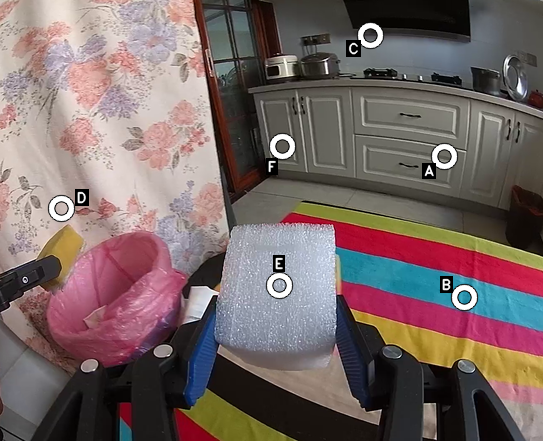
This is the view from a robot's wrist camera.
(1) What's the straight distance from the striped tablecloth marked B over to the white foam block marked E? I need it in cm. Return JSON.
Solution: {"value_cm": 31.5}
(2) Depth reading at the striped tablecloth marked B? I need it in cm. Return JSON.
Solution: {"value_cm": 26.7}
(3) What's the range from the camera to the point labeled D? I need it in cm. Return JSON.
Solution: {"value_cm": 38.2}
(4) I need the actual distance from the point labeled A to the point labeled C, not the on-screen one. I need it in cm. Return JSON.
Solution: {"value_cm": 112.7}
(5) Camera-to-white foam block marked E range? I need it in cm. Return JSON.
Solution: {"value_cm": 10.6}
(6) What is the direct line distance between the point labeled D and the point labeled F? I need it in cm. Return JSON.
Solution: {"value_cm": 174.8}
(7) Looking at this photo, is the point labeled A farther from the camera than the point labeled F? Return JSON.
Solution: {"value": false}
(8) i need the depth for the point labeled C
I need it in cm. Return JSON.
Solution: {"value_cm": 152.0}
